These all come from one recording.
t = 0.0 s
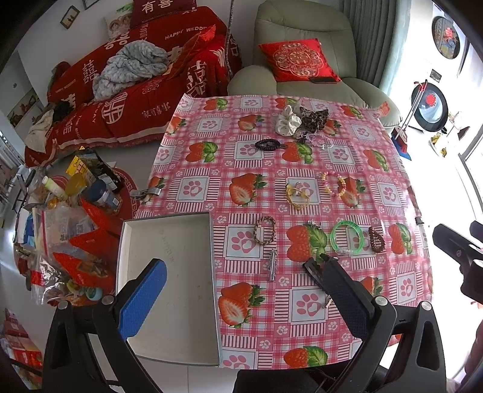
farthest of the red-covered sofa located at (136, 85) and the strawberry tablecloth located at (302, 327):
the red-covered sofa
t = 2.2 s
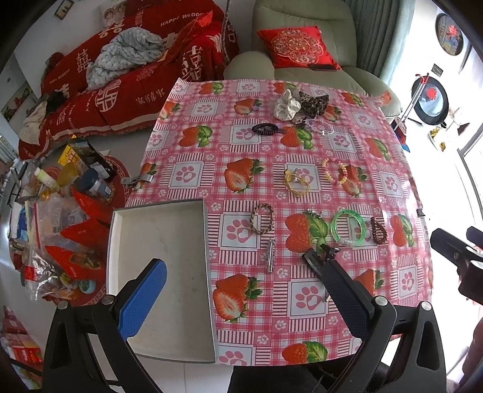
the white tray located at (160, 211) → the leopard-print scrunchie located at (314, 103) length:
49.1 centimeters
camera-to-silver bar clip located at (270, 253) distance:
32.0 centimeters
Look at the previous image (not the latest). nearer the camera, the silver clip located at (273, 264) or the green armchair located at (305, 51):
the silver clip
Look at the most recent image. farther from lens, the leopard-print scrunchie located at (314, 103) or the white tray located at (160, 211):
the leopard-print scrunchie
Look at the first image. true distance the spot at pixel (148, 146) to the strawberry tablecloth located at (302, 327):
148.0 centimeters
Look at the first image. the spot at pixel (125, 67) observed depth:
93.3 centimeters
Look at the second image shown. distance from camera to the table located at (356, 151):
41.0 centimeters
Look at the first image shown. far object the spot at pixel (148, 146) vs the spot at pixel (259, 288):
the spot at pixel (148, 146)
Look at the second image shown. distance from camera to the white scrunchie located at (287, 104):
44.8 centimeters
